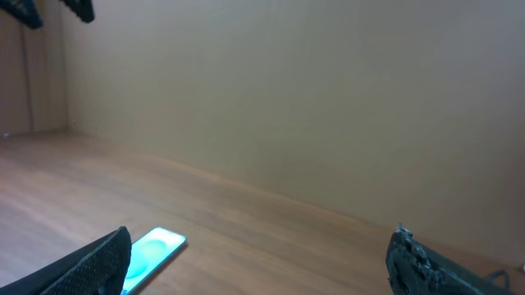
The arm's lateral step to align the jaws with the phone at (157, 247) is 0.17 m to the left.
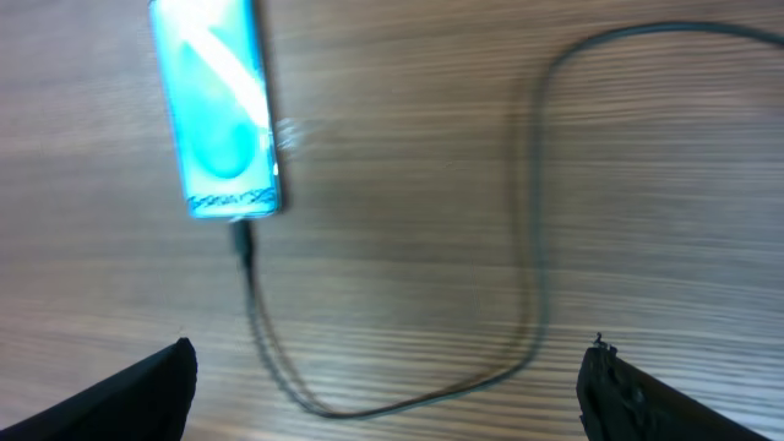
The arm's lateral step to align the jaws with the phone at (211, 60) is 0.11 m to the left.
